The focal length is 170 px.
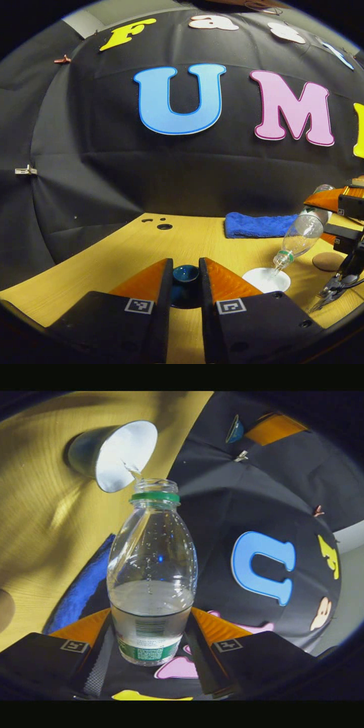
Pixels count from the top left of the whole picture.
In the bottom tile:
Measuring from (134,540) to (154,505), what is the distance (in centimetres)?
2.9

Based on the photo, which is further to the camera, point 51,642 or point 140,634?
point 140,634

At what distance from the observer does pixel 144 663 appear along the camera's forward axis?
4.18 inches

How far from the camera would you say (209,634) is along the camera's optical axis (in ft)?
0.31

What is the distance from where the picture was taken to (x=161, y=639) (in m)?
0.10

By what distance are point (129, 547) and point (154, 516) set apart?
27 mm

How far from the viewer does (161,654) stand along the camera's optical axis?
0.11m

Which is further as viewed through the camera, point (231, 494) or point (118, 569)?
point (231, 494)

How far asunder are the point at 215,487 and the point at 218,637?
27.17 inches

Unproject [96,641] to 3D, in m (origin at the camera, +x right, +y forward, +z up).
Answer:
(-0.049, 0.075, -0.066)

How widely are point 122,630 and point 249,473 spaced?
857 millimetres

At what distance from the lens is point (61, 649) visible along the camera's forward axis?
5.0 centimetres

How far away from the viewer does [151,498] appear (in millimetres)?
99

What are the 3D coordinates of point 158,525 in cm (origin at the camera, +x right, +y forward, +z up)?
(-1.4, 10.0, 1.4)

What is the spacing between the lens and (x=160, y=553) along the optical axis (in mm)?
97

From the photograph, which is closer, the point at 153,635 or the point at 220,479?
the point at 153,635

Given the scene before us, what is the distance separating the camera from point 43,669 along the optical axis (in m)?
0.03

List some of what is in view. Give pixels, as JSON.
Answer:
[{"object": "water bottle", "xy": [151, 576]}, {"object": "teacup", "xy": [121, 455]}]
